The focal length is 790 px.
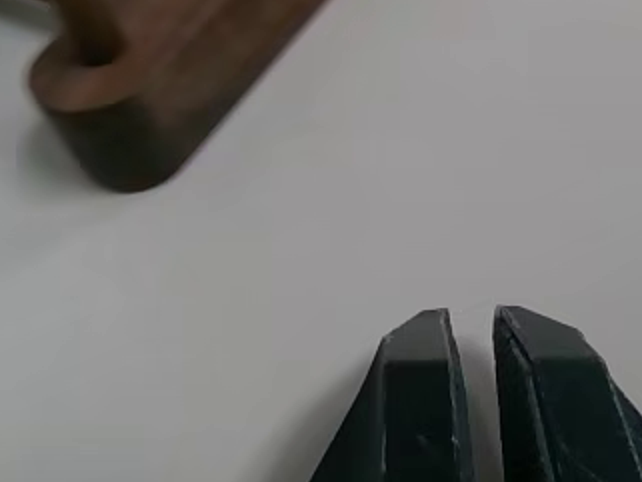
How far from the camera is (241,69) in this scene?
14.8 centimetres

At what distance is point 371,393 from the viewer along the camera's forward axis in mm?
78

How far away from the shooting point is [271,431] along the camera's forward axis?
4.26 inches

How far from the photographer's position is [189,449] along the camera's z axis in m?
0.11

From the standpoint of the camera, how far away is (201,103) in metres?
0.14

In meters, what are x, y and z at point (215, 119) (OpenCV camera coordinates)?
(-0.019, -0.022, 0.146)

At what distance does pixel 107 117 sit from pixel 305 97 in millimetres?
38

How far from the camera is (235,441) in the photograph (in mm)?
108

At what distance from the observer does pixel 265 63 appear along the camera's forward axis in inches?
6.04

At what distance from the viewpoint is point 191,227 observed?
136mm

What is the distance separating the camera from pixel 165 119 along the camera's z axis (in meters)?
0.14

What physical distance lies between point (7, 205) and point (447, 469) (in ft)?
0.35

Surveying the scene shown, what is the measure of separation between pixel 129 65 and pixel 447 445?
0.09 m

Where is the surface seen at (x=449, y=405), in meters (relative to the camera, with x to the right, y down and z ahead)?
(0.012, 0.016, 0.074)

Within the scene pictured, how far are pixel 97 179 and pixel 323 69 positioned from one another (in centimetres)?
4.6

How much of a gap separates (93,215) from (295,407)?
5.6 centimetres

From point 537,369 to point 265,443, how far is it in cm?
4.5

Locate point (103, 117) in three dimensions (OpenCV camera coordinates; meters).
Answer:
(-0.034, -0.020, 0.129)
